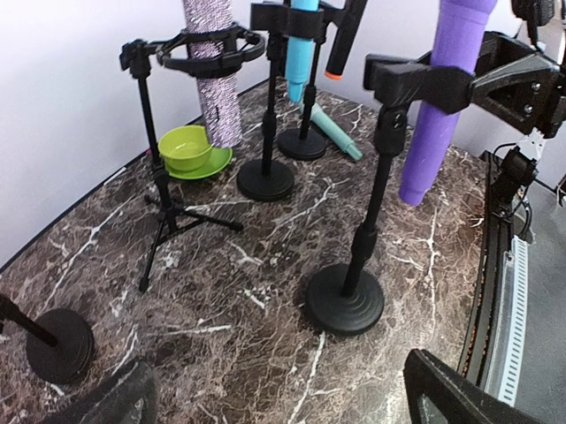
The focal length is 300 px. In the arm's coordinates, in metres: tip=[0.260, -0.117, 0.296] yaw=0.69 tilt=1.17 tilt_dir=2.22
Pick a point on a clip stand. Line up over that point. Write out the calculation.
Clip stand: at (59, 348)
Spot straight below the gripper: (261, 423)
Offset right in the picture ≈ -0.277 m
Offset up in the picture ≈ 0.055 m
Picture right, in the arm's axes = (cos(yaw), sin(yaw)) = (cos(0.69), sin(0.69)) = (0.771, 0.637)
Picture up, in the arm's axes = (-sin(yaw), cos(yaw)) = (-0.637, 0.771)
Move = offset right · picture right + offset up · picture up = -0.277 · (0.771, 0.637) + 0.055 · (-0.637, 0.771) = (-0.249, -0.134) m
Goal = tip + move = (0.260, -0.117) + (-0.249, -0.134) = (0.011, -0.251) m
Distance to move = √((-0.249)² + (-0.134)²) = 0.283 m
Lined up before moving (within 0.02 m)? 0.283 ≥ 0.02, so no
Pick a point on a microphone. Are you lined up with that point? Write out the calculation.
Microphone: at (462, 18)
Spot straight below the gripper: (261, 423)
Offset right in the picture ≈ 0.109 m
Offset up in the picture ≈ 0.162 m
Picture right, in the arm's axes = (cos(yaw), sin(yaw)) = (cos(0.69), sin(0.69)) = (0.771, 0.637)
Picture up, in the arm's axes = (-sin(yaw), cos(yaw)) = (-0.637, 0.771)
Move = offset right · picture right + offset up · picture up = 0.109 · (0.771, 0.637) + 0.162 · (-0.637, 0.771) = (-0.019, 0.194) m
Goal = tip + move = (0.260, -0.117) + (-0.019, 0.194) = (0.241, 0.077) m
Distance to move = √((-0.019)² + 0.194²) = 0.195 m
Lined up (within 0.02 m)? 0.195 ≥ 0.02, so no
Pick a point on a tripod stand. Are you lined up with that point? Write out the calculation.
Tripod stand: at (134, 57)
Spot straight below the gripper: (261, 423)
Offset right in the picture ≈ -0.137 m
Offset up in the picture ≈ 0.248 m
Picture right, in the arm's axes = (cos(yaw), sin(yaw)) = (cos(0.69), sin(0.69)) = (0.771, 0.637)
Picture up, in the arm's axes = (-sin(yaw), cos(yaw)) = (-0.637, 0.771)
Move = offset right · picture right + offset up · picture up = -0.137 · (0.771, 0.637) + 0.248 · (-0.637, 0.771) = (-0.264, 0.104) m
Goal = tip + move = (0.260, -0.117) + (-0.264, 0.104) = (-0.004, -0.013) m
Distance to move = √((-0.264)² + 0.104²) = 0.284 m
Lined up (within 0.02 m)? 0.284 ≥ 0.02, so no
